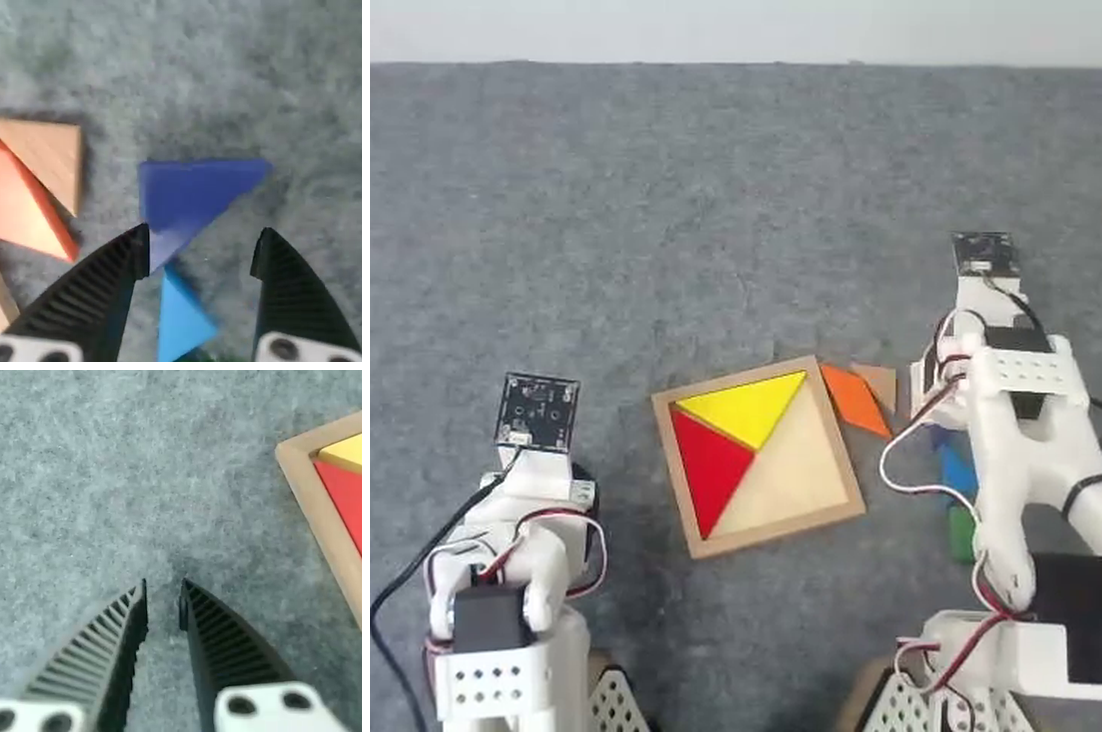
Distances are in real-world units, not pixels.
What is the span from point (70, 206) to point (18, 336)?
0.058 metres

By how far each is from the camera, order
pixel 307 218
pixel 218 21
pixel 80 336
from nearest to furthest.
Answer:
pixel 80 336 → pixel 218 21 → pixel 307 218

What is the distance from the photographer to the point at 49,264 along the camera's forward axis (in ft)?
0.474

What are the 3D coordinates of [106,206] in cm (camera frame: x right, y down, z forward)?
(-3.0, 1.0, 13.7)

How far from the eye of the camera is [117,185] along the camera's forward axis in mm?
134

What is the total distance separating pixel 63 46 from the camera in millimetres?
120

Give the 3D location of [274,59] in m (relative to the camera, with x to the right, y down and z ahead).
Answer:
(0.033, -0.042, 0.121)

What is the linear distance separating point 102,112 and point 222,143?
0.047 m

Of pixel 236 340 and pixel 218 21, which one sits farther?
pixel 236 340

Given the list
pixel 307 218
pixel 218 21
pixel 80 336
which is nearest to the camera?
pixel 80 336

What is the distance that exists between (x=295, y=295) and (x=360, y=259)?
6.6 cm

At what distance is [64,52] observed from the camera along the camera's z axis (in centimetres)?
12.0

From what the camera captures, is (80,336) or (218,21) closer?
(80,336)

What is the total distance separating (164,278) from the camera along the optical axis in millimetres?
139

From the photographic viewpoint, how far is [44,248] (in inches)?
5.28

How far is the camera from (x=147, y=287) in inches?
5.81

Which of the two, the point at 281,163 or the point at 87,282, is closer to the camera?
the point at 87,282

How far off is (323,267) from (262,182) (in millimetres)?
45

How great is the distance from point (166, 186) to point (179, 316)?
0.057 meters

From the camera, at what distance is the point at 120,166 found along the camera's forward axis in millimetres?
132

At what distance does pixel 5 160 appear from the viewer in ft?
0.404

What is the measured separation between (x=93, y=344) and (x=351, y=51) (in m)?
0.121

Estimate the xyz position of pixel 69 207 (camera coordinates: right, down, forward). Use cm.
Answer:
(-4.2, 1.0, 12.8)
